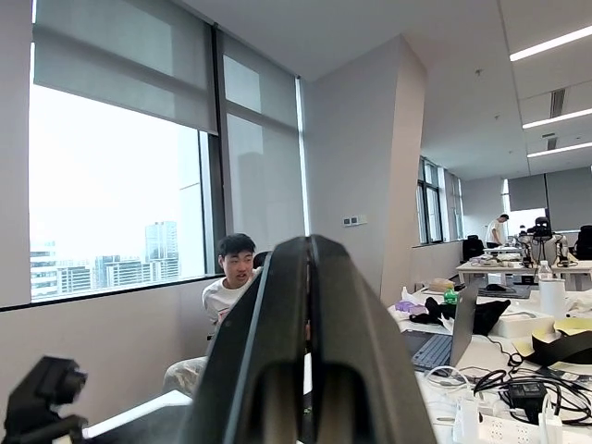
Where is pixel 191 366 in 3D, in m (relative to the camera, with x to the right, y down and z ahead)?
(-0.541, 0.646, 1.373)

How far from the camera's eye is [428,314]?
1.291 m

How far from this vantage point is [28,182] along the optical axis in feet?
4.147

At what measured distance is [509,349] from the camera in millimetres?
948

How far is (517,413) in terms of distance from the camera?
1.942 ft

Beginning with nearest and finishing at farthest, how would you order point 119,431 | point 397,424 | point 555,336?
point 397,424 → point 119,431 → point 555,336

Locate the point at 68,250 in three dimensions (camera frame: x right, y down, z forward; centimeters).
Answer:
(-123.5, 8.4, 148.9)

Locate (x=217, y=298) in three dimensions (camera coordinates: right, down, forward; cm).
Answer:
(-46.9, 35.7, 156.5)

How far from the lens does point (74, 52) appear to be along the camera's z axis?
1.515 metres

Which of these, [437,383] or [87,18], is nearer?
[437,383]

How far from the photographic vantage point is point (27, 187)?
1261 millimetres

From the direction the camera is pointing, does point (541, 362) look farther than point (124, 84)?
No

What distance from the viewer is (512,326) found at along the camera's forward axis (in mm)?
1031

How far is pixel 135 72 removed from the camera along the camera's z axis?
1.763 m

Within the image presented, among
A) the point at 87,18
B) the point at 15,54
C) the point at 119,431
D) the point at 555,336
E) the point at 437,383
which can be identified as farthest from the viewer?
the point at 87,18

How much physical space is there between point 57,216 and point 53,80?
0.706m

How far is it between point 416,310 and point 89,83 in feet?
6.991

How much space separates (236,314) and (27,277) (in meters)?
1.697

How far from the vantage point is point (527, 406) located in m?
0.574

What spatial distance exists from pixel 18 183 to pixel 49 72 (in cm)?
63.9

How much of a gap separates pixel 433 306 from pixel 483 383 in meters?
0.543

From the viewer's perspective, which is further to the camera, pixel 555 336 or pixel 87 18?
pixel 87 18

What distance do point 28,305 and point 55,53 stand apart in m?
1.288
